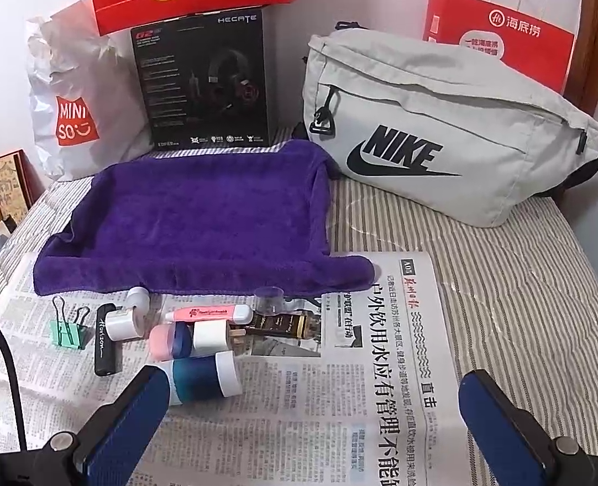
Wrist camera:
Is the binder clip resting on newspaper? Yes, it is.
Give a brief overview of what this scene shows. A purple cloth and some sheets of newspaper lie on a fabric-covered surface, with a cluster of small items such as containers and a binder clip resting on the paper. Behind them are a white plastic bag, a dark box, a pale Nike bag and a red box. Two dark gripper fingers reach in from the bottom edge.
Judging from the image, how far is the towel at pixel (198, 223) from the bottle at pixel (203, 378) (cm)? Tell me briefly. I get 21.7 cm.
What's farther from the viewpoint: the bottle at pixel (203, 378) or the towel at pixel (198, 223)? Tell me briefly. The towel, it's more distant.
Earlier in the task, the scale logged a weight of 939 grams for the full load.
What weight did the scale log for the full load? The scale logged 939 grams.
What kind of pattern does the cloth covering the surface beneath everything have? The cloth has a pattern of narrow stripes.
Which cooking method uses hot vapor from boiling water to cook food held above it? Steaming
